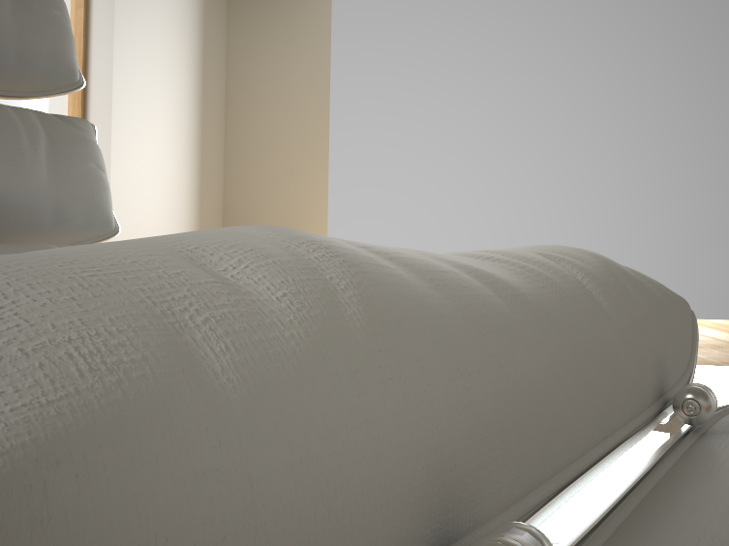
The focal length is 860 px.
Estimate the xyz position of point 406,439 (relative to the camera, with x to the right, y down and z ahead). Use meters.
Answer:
(0.01, 0.04, 0.20)

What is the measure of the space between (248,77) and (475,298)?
592 centimetres

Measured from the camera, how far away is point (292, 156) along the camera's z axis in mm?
5955

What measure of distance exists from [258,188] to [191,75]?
1079mm

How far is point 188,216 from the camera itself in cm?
516

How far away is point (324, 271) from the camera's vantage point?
0.69 ft

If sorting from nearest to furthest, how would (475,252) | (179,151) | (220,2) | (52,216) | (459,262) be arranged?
(459,262), (475,252), (52,216), (179,151), (220,2)

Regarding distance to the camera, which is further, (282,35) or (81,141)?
(282,35)

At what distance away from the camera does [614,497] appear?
32 cm

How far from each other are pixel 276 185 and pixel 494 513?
5.80 meters

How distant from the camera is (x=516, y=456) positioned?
0.26 meters

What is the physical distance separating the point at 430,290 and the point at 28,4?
2.22 feet

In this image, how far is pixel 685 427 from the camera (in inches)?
17.9

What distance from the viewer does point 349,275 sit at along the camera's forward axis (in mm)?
215

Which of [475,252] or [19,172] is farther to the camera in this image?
[19,172]

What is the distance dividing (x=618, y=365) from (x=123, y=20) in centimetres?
402

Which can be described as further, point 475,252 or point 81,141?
point 81,141

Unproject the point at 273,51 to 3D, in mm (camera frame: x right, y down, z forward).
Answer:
(-637, -1550, 5953)

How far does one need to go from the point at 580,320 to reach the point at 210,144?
5.45m

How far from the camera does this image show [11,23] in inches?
30.1

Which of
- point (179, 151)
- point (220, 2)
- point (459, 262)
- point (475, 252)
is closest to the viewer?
point (459, 262)

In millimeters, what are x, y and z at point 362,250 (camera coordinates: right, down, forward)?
(-1, -7, 249)

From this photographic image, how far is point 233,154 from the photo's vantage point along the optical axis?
5.99 m
